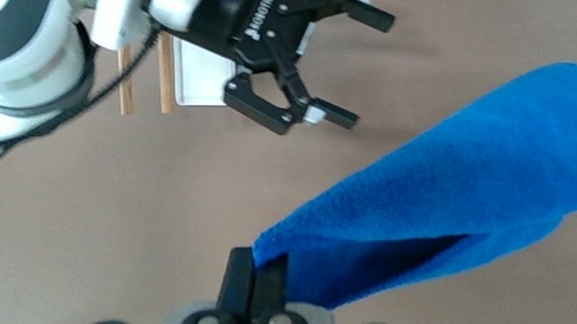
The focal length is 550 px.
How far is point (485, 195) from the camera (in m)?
0.179
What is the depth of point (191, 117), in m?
0.809
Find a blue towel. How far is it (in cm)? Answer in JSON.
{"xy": [475, 189], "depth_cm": 17.9}
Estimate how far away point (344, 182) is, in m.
0.168
